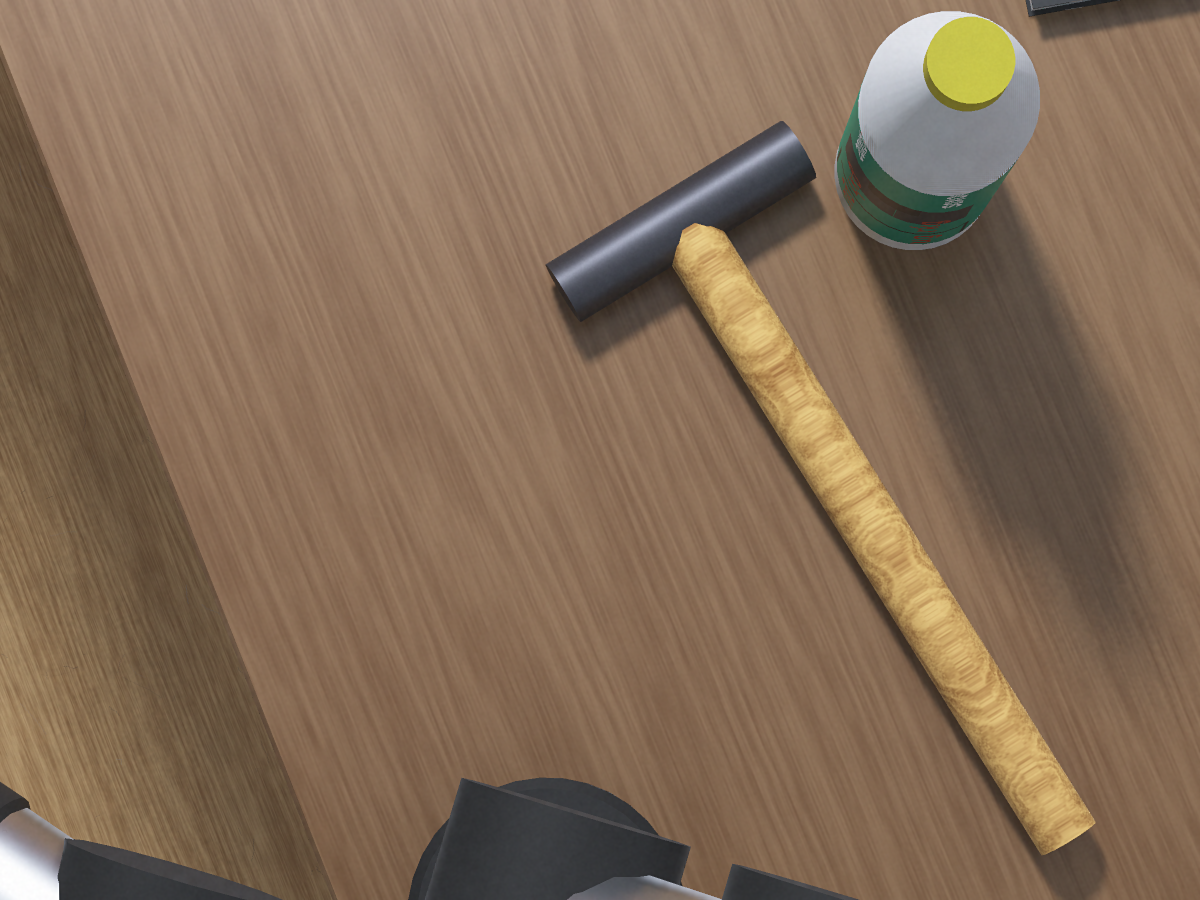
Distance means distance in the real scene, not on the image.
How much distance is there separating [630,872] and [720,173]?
322mm

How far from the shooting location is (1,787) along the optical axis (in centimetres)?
109.4

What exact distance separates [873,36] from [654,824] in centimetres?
32.8

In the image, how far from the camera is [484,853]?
1054 mm

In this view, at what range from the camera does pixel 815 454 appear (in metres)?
1.243

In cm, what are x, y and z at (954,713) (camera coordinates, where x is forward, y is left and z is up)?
(124.2, -13.8, -10.3)

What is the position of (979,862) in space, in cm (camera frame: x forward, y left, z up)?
(125.1, -14.9, -16.2)

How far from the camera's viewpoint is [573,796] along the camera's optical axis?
1.219 m

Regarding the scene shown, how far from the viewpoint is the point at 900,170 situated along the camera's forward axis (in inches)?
44.71

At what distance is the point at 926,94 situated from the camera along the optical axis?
1.099m

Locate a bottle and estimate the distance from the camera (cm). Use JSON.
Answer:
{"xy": [935, 129], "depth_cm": 110.8}

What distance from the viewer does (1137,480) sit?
1.266m

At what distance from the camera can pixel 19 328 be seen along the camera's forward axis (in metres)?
2.034

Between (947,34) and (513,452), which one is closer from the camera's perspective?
(947,34)

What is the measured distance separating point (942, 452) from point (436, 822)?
249mm

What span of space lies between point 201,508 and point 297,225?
120 mm

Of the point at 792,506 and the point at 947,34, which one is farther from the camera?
the point at 792,506
